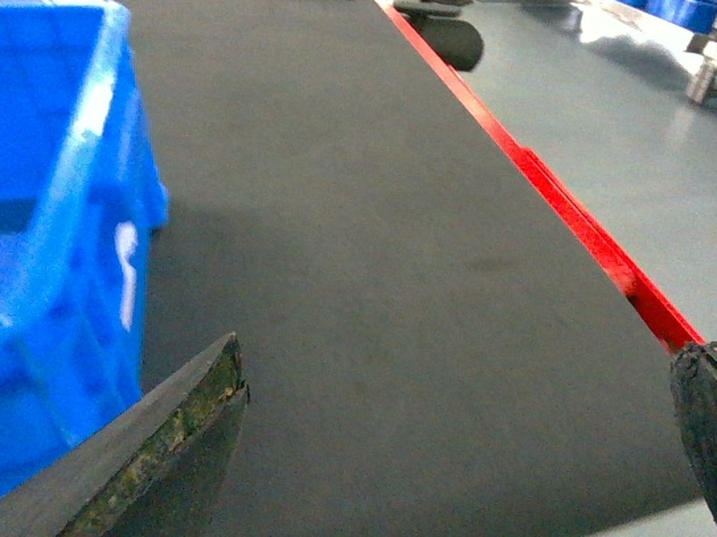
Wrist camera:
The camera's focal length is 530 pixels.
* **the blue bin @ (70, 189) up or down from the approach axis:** down
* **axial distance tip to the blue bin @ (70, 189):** 124 millimetres
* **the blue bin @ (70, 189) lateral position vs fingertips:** left: 155 millimetres
